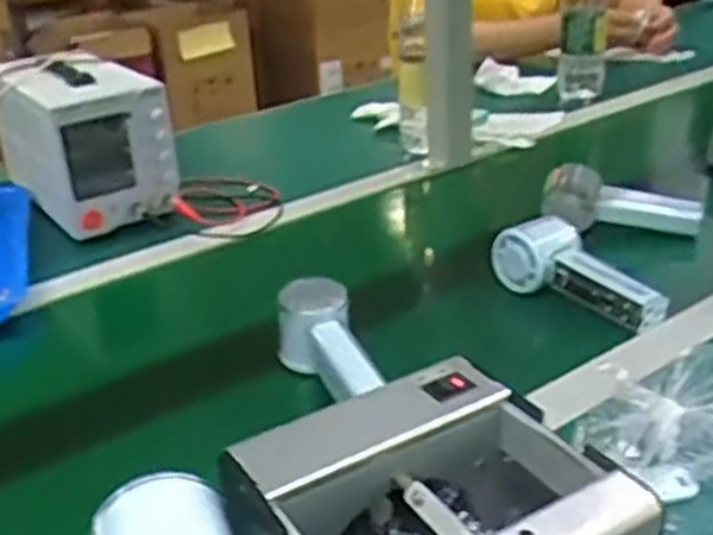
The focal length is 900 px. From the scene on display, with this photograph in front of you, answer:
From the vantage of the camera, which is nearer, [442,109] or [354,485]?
[354,485]

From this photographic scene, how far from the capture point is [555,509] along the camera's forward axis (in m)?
0.323

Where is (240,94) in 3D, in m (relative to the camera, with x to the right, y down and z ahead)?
(-0.364, -0.543, 2.800)

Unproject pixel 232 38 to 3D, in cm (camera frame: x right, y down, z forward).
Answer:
(-37.9, -69.8, 272.4)

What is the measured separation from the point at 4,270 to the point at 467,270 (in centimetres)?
55.8

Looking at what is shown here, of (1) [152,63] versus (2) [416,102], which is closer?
(2) [416,102]

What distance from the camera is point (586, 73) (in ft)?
3.942

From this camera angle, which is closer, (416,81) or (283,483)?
(283,483)

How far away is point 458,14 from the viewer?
3.040 feet

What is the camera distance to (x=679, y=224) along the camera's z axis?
844 millimetres

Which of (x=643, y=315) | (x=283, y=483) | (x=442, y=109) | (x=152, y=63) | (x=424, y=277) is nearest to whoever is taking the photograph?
(x=283, y=483)

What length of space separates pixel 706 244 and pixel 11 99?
840 millimetres

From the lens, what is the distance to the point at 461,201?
3.493 feet

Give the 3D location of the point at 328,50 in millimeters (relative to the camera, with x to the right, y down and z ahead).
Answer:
(-91, -702, 2897)

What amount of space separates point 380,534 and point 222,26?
8.253ft

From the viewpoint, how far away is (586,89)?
1.196m

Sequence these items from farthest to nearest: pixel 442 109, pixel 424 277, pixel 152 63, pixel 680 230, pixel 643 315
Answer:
pixel 152 63
pixel 424 277
pixel 442 109
pixel 680 230
pixel 643 315

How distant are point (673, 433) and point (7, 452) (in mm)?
460

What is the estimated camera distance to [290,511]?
344 millimetres

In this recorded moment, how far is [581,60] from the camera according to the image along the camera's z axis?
1.199 meters

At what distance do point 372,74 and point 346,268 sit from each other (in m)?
1.623

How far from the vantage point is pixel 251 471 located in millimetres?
352

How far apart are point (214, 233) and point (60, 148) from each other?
0.568 feet
